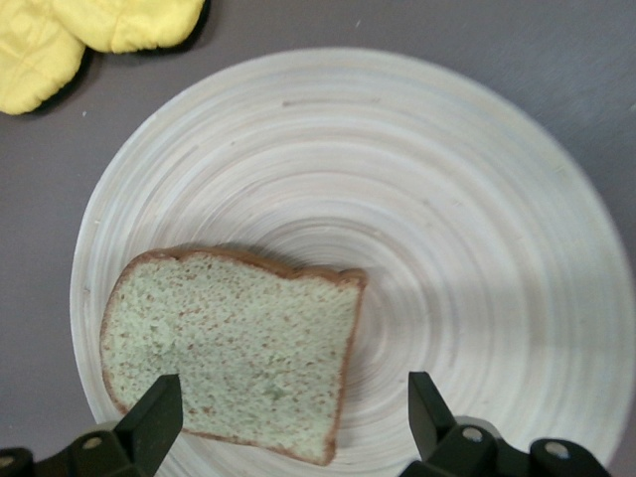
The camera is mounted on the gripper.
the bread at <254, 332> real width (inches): 5.7
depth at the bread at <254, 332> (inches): 8.5
